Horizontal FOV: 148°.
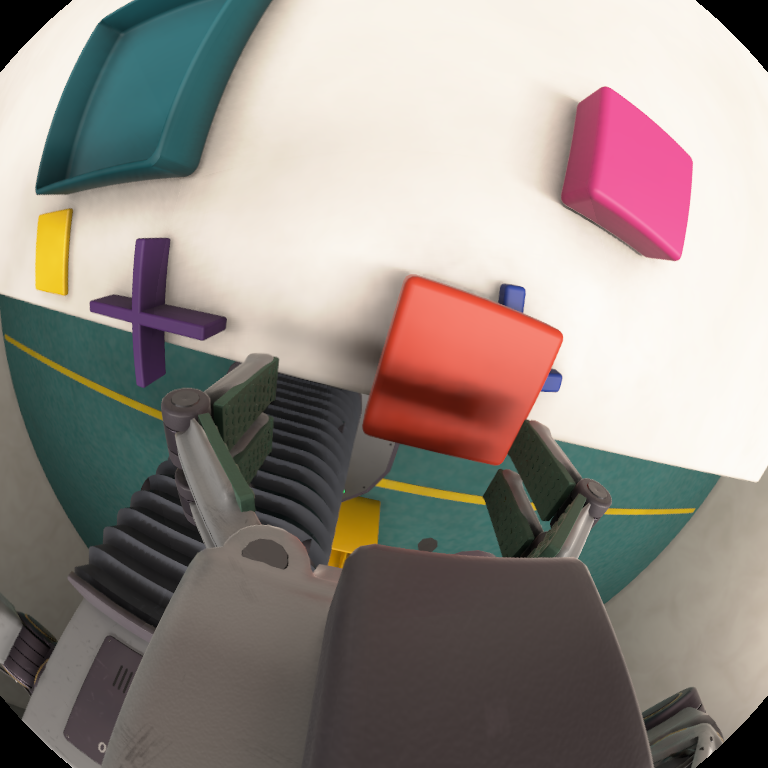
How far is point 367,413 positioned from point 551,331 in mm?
107

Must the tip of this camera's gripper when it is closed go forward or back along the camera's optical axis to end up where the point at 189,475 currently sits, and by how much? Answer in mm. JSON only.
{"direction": "back", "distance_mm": 75}

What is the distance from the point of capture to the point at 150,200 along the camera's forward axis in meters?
0.14

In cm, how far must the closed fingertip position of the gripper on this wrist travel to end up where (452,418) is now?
4.0

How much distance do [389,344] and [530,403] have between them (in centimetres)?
8.4

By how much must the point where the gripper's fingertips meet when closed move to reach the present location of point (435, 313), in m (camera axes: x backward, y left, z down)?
(-0.001, -0.019, -0.057)

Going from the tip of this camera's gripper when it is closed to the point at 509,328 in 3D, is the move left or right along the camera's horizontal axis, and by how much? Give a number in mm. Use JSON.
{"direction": "right", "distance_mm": 57}

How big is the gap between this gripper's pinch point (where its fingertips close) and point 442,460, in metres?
1.13

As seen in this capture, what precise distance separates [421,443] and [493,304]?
8.4 centimetres

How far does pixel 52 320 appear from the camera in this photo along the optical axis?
3.239ft

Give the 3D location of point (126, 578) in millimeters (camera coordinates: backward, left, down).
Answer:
(-178, 267, 202)

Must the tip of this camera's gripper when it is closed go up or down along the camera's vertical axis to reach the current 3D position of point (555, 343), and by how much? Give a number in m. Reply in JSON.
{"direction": "up", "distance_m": 0.046}

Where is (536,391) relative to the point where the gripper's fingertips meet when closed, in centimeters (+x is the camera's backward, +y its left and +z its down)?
(-1.4, -7.9, -2.0)

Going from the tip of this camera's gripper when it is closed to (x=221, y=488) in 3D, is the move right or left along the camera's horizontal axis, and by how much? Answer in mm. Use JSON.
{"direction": "left", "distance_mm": 39}

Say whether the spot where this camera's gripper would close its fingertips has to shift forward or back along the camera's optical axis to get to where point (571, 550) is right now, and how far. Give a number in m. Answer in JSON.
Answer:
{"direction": "back", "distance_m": 0.072}

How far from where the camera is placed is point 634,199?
0.336 feet

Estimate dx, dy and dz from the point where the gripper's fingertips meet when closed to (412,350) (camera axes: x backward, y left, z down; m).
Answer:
(-0.008, -0.009, -0.041)

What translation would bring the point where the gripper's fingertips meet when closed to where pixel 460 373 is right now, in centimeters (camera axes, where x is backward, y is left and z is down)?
(-1.2, -3.4, -3.0)

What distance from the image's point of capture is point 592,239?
0.15 m

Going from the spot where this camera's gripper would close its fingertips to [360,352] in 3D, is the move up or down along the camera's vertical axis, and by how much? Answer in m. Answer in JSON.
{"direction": "up", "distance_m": 0.045}
